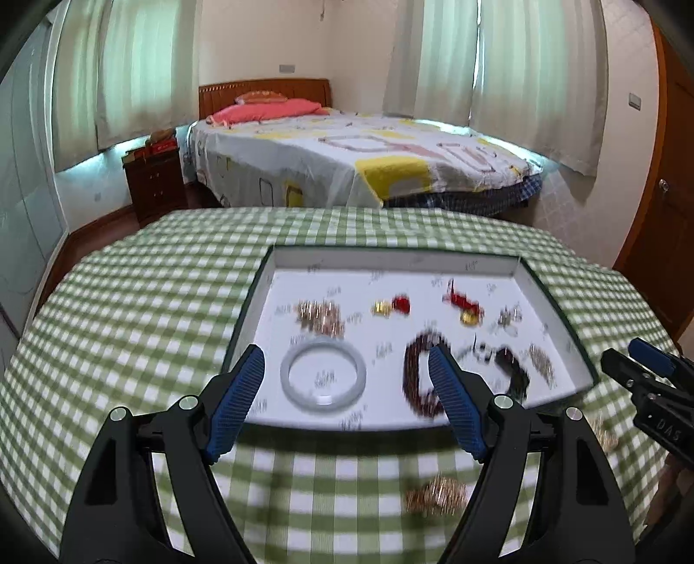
Quick one: depth of the tabletop at (129,312), in mm? If it isn't there, say "None".
246

Locate a shallow white tray with one point. If it isn't there, say "None".
(390,260)

